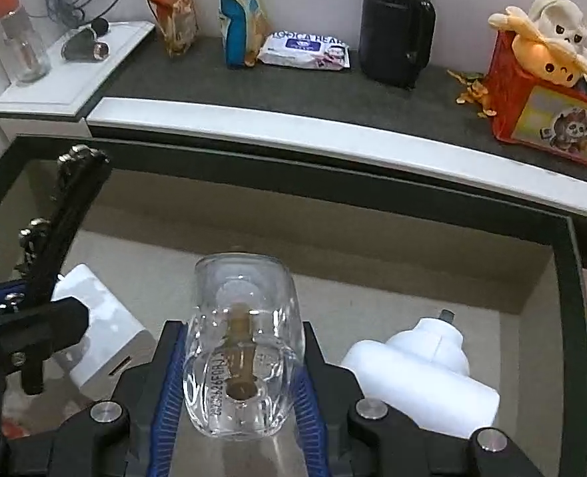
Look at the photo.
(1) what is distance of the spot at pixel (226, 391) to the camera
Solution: ~0.100 m
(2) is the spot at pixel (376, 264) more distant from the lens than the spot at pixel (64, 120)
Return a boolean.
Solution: false
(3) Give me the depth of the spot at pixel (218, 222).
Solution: ~0.202 m
